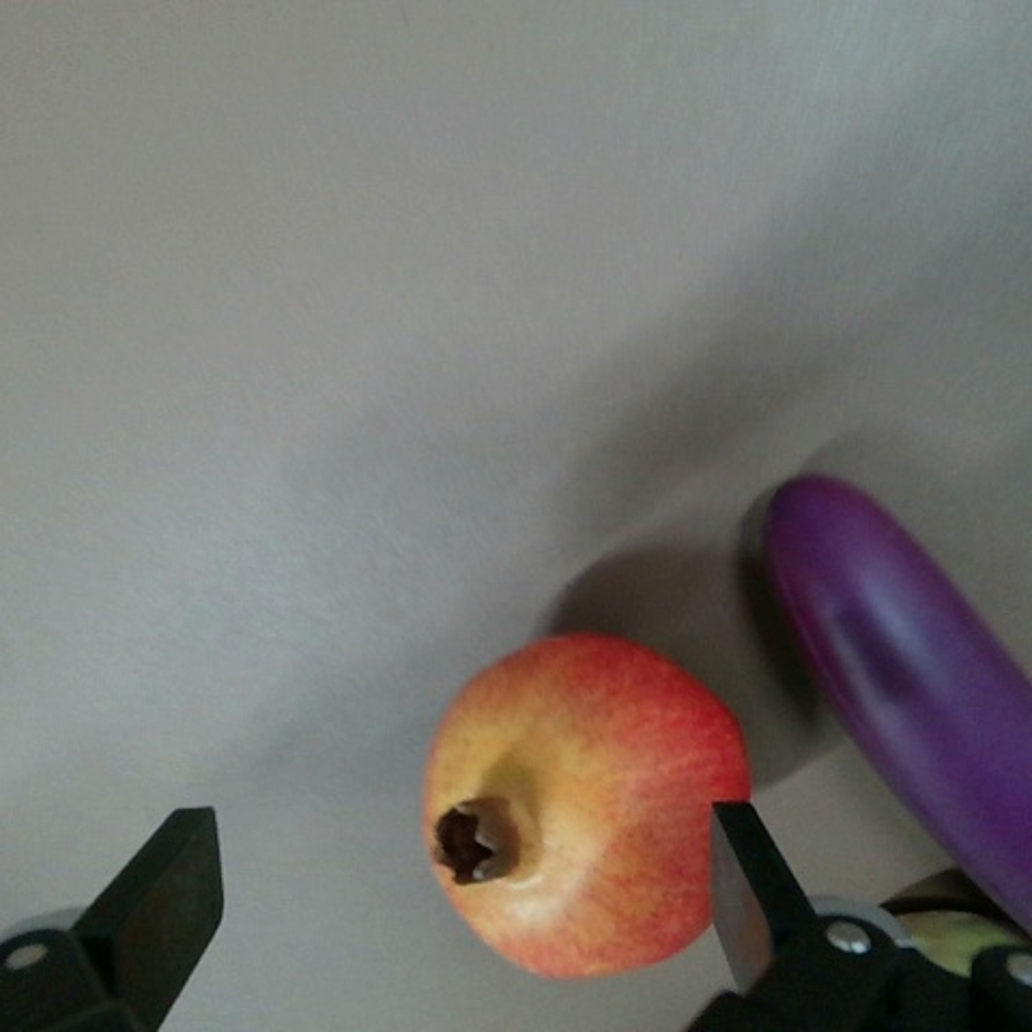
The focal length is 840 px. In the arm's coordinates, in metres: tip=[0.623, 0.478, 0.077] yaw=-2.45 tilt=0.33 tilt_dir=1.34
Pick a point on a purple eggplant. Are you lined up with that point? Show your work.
Purple eggplant: at (955, 701)
Where the gripper would land: (479, 796)
Offset right in the image ≈ 0.094 m
Offset up in the image ≈ 0.018 m
Image right, in the arm's axes = (cos(yaw), sin(yaw)) = (cos(-2.45), sin(-2.45)) = (-0.770, -0.638)
Image up, in the arm's axes = (-sin(yaw), cos(yaw)) = (0.638, -0.770)
Move = offset right × image right + offset up × image up = 0.094 × (-0.770, -0.638) + 0.018 × (0.638, -0.770) = (-0.061, -0.074) m
Goal = tip + move = (0.623, 0.478) + (-0.061, -0.074) = (0.562, 0.404) m
Distance to move = √((-0.061)² + (-0.074)²) = 0.096 m
Lined up (within 0.02 m)? 0.096 ≥ 0.02, so no
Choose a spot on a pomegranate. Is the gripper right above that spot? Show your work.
Pomegranate: at (585, 800)
Where the gripper would land: (479, 796)
Offset right in the image ≈ 0.022 m
Offset up in the image ≈ 0.001 m
Image right, in the arm's axes = (cos(yaw), sin(yaw)) = (cos(-2.45), sin(-2.45)) = (-0.770, -0.638)
Image up, in the arm's axes = (-sin(yaw), cos(yaw)) = (0.638, -0.770)
Move = offset right × image right + offset up × image up = 0.022 × (-0.770, -0.638) + 0.001 × (0.638, -0.770) = (-0.016, -0.015) m
Goal = tip + move = (0.623, 0.478) + (-0.016, -0.015) = (0.607, 0.463) m
Distance to move = √((-0.016)² + (-0.015)²) = 0.022 m
Lined up (within 0.02 m)? 0.022 ≥ 0.02, so no
